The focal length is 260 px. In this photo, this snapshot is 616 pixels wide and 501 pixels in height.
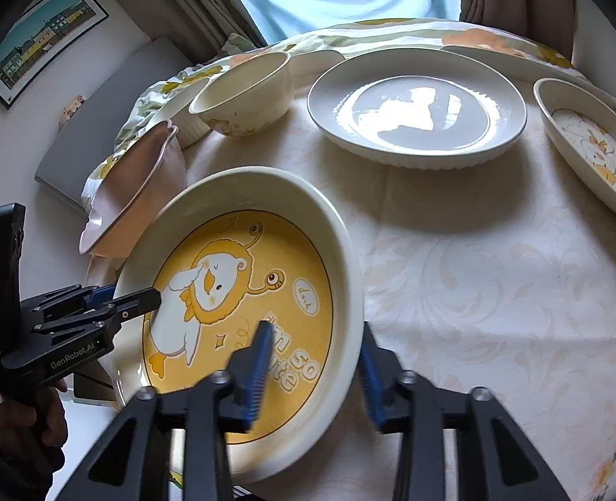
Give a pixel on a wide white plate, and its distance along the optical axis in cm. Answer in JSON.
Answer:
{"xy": [419, 107], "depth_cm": 18.2}

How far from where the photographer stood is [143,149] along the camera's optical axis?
246mm

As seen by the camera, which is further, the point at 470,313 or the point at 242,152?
the point at 242,152

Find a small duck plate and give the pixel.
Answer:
[592, 148]

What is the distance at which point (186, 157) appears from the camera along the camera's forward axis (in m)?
0.280

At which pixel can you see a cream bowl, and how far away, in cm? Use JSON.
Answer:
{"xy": [245, 94], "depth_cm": 18.0}

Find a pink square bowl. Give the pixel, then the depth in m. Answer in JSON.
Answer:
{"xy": [133, 198], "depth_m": 0.160}

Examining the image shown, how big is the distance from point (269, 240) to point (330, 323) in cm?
6.8

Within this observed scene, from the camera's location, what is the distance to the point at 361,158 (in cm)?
17.5

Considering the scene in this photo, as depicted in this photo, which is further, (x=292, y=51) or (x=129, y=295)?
(x=292, y=51)

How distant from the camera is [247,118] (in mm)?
206

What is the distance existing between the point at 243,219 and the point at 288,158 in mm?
66

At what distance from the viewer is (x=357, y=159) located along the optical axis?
6.93 inches

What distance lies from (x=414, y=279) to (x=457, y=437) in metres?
0.083

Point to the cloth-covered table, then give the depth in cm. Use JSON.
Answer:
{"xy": [476, 272], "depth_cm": 11.4}

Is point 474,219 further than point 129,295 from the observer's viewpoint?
No

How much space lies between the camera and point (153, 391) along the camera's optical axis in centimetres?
6.5

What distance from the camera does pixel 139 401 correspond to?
59mm

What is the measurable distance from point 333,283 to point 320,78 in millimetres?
185

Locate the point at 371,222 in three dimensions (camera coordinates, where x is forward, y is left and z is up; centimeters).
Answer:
(14.9, -3.8, 1.7)

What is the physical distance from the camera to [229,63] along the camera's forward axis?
0.917 meters

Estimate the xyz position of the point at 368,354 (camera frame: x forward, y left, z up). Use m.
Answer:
(0.088, -0.023, -0.039)
